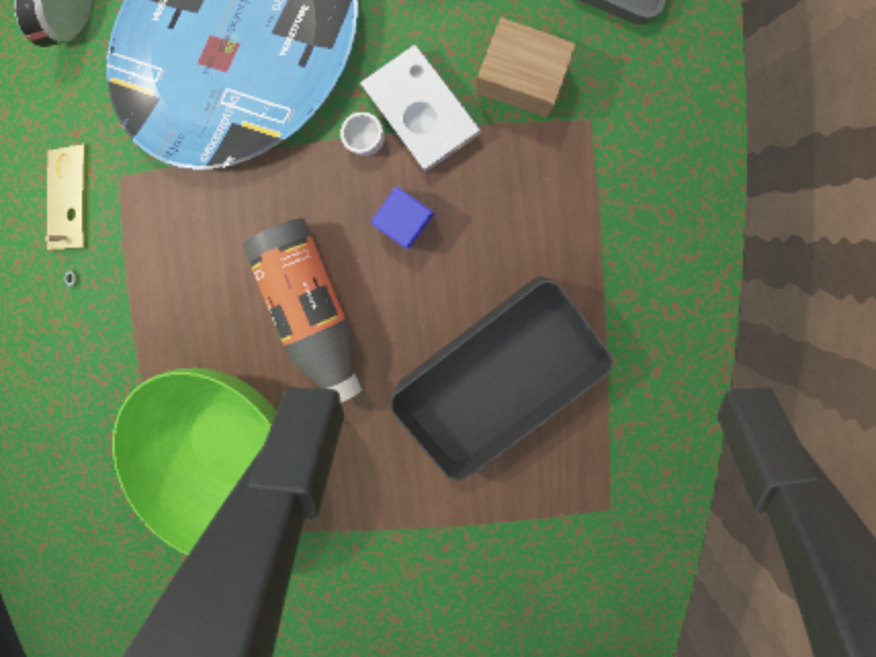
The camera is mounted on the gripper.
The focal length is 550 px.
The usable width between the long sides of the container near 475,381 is 3 inches.
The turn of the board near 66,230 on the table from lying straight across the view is 89°.
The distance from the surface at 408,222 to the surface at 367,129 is 3 inches.
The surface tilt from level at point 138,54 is 22°.
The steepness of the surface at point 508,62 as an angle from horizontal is 0°.
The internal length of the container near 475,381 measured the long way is 6 inches.
